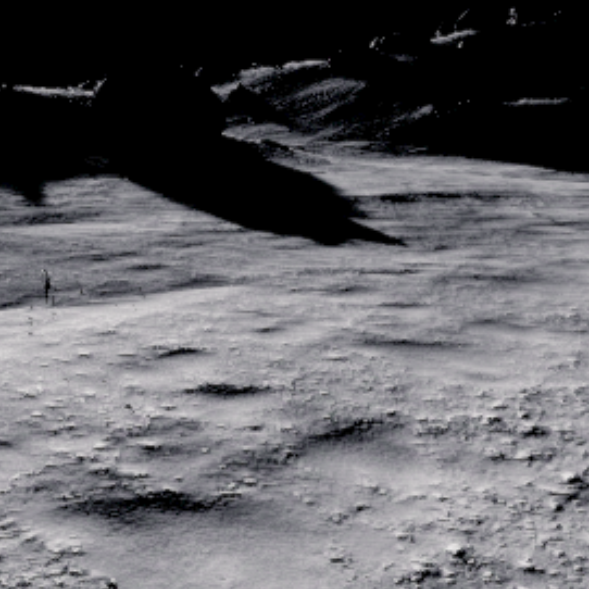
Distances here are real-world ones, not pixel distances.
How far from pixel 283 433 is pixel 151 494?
127cm

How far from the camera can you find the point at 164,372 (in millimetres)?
5872

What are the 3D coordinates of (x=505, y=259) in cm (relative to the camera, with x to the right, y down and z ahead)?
(354, -46, 1259)

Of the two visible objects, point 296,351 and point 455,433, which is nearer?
point 455,433

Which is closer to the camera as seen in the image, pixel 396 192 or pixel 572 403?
pixel 572 403

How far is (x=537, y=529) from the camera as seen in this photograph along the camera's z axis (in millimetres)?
3783

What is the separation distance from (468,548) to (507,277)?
8.01 metres

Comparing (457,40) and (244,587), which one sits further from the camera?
(457,40)

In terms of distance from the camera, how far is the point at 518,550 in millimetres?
3551

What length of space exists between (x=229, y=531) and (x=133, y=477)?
2.65 ft

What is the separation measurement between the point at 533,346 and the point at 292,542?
16.0 ft

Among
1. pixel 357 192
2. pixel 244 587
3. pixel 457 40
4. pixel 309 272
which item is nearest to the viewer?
pixel 244 587

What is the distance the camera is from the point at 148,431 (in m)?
4.67

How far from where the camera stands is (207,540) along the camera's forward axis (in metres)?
3.42

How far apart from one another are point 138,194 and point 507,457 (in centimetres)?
1632

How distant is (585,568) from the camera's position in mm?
3445

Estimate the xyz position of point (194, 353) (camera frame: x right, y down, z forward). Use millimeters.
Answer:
(-952, 577, 6481)

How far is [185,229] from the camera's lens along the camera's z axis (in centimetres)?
1542

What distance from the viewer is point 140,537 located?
3371 millimetres

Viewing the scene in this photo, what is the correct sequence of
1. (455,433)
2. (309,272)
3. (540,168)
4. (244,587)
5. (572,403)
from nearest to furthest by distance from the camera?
(244,587), (455,433), (572,403), (309,272), (540,168)

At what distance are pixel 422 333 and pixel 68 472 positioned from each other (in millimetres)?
4744

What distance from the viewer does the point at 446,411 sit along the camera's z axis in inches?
218

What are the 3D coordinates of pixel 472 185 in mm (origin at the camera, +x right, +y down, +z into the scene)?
(5736, -3292, 24707)
